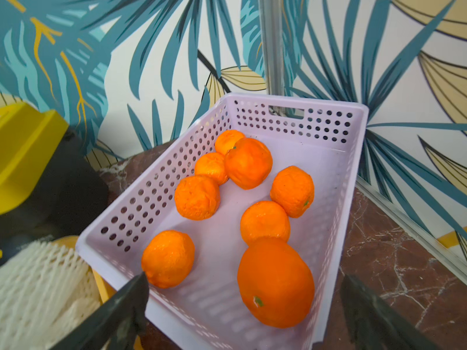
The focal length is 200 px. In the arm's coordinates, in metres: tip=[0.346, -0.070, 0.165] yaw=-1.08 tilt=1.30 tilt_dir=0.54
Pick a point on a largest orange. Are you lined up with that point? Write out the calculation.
Largest orange: pixel (275, 281)
Going straight down, the gripper lands at: (269, 345)
Error right in the picture ≈ 0.013 m
Error up in the picture ≈ 0.029 m
Picture right, in the arm's axes = (cos(yaw), sin(yaw)) = (cos(-1.08), sin(-1.08)) = (0.471, -0.882)
Picture up, in the arm's axes = (-sin(yaw), cos(yaw)) = (0.882, 0.471)
Move = error right × picture right + error up × picture up = 0.013 × (0.471, -0.882) + 0.029 × (0.882, 0.471) = (0.032, 0.002) m
Goal = tip + move = (0.346, -0.070) + (0.032, 0.002) = (0.378, -0.068) m
Distance to move = √(0.032² + 0.002²) = 0.032 m
Lined up (within 0.02 m)? 0.032 ≥ 0.02, so no
